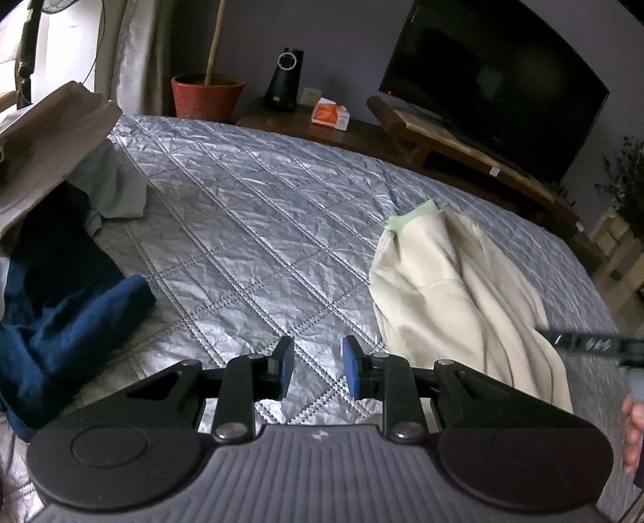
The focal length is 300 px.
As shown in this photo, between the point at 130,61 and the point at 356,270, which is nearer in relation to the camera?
the point at 356,270

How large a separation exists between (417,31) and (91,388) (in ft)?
3.797

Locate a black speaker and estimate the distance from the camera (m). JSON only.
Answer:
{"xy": [284, 81], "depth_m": 0.917}

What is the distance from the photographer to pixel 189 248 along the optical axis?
0.243 metres

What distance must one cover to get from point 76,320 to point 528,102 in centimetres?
144.0

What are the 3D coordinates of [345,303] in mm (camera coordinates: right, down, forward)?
(20, 28, 245)

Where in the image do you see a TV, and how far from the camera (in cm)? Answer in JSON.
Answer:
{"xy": [495, 81], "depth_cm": 88.6}

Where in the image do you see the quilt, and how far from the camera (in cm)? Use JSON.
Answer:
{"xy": [250, 225], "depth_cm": 28.2}

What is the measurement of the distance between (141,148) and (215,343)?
0.996 feet

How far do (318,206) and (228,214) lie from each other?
0.326 ft

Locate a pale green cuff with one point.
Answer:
(415, 215)

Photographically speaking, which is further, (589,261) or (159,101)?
(589,261)

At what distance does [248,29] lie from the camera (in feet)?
2.963

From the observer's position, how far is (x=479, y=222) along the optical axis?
1.510 ft

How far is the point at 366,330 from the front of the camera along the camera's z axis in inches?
9.08

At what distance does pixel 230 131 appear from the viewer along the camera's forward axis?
1.432 feet

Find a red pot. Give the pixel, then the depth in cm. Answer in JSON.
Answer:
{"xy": [207, 97], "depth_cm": 79.5}

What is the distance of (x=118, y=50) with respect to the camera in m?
0.688

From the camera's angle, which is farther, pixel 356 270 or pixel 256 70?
pixel 256 70

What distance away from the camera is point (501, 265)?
1.146 ft

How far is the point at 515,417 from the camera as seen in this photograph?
2.27 inches

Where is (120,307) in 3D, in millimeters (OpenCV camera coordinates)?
(-123, 24, 166)
